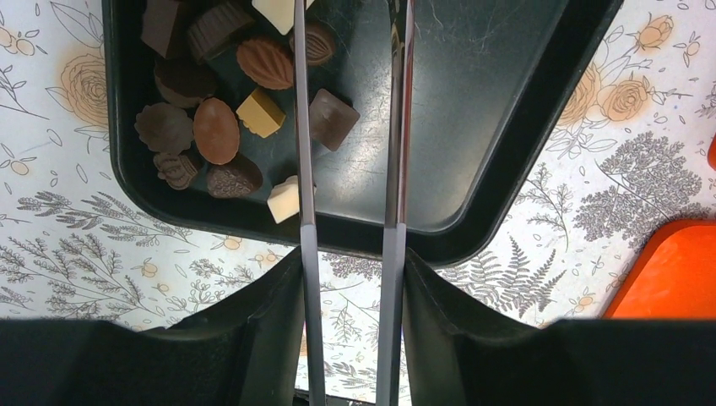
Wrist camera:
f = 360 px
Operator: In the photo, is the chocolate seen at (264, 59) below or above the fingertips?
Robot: Above
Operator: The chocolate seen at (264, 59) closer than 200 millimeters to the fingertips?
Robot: Yes
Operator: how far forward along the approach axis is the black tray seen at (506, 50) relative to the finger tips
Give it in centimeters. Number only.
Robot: 12
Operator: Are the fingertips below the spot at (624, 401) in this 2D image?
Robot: No
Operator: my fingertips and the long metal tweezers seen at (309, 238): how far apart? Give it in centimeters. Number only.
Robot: 3
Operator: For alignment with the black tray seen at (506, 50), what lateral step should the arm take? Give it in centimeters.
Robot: 9 right
